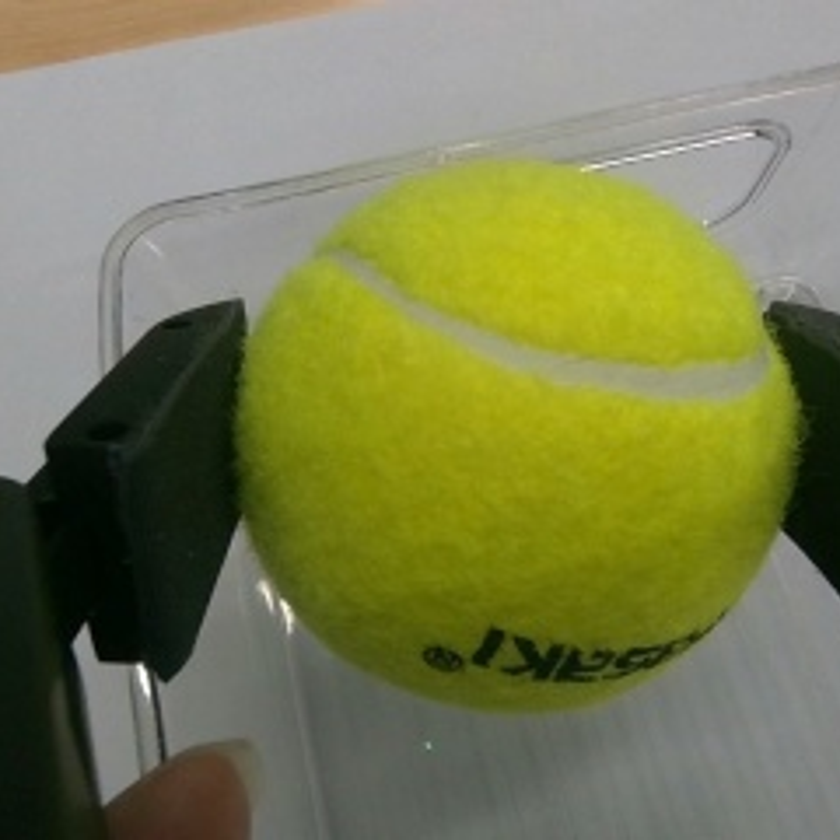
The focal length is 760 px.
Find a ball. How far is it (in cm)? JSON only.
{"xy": [516, 428], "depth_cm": 7.7}
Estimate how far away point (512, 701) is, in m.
0.09
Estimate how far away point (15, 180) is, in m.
0.21
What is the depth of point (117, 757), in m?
0.15
